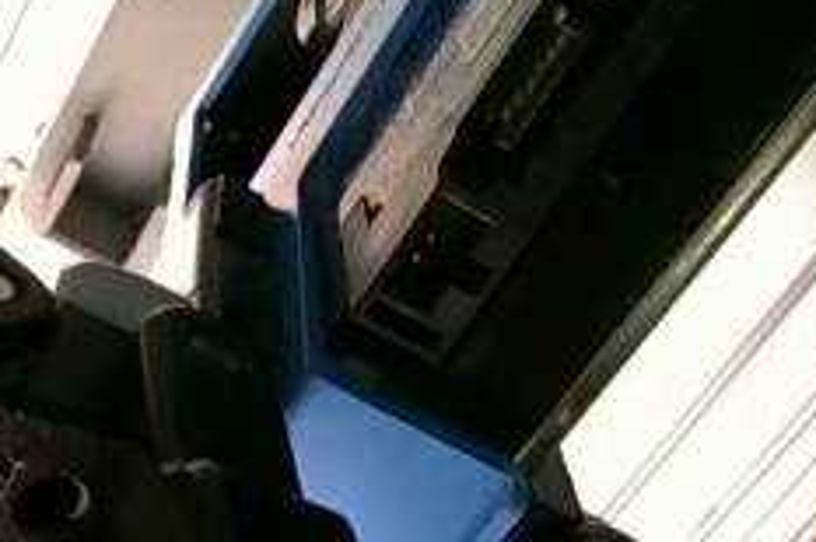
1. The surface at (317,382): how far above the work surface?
about 36.4 cm
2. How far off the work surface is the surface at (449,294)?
about 35.6 cm
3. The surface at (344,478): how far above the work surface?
about 36.7 cm
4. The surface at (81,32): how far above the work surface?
about 0.0 cm
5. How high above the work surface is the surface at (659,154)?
about 35.8 cm
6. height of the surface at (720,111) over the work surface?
about 35.8 cm
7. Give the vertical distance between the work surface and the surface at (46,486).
about 38.6 cm
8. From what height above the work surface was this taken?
about 48.0 cm
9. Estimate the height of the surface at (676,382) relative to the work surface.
about 0.0 cm
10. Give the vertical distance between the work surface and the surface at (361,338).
about 35.6 cm
